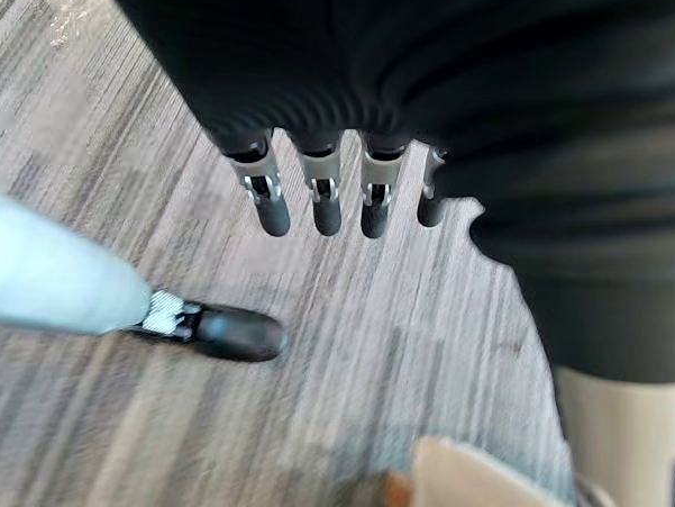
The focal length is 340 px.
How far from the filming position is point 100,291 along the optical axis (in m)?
0.258

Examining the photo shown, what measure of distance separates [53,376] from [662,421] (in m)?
0.535

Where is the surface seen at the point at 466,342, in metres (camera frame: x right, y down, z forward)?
(0.193, 0.133, 0.497)

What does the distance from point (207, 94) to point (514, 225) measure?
7.3cm

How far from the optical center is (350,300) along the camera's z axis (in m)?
0.487

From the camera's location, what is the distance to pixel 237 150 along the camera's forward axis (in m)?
0.115

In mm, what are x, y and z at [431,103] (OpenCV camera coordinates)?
(17, -27, 61)

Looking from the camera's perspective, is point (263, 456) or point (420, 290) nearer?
point (263, 456)

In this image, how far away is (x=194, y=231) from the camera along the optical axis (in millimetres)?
476

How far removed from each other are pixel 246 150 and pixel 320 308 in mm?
378

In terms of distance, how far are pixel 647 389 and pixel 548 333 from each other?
0.018 metres

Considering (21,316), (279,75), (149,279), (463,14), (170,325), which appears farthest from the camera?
(149,279)

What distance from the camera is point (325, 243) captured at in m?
0.502

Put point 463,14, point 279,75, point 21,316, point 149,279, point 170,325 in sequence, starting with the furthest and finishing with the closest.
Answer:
point 149,279, point 170,325, point 21,316, point 279,75, point 463,14

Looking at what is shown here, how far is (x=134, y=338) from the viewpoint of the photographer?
42.8 cm

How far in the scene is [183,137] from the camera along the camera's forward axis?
1.660 ft

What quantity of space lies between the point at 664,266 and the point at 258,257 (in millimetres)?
459

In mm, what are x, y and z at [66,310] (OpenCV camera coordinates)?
(-185, 39, 237)

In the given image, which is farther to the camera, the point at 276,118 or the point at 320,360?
the point at 320,360

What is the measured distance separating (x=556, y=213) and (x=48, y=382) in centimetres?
53.3

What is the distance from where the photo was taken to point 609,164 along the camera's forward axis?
4.9 cm

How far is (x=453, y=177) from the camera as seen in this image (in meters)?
0.066
